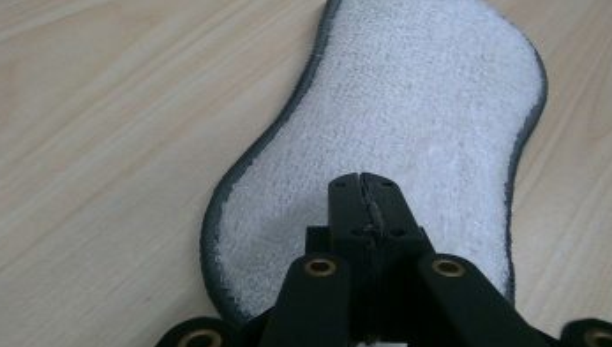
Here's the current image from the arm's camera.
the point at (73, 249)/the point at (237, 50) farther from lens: point at (237, 50)
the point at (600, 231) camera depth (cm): 14.4
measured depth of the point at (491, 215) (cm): 13.6
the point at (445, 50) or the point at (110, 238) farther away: point at (445, 50)
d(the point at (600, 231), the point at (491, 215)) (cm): 5.0
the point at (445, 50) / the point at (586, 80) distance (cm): 7.6
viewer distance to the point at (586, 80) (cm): 17.8
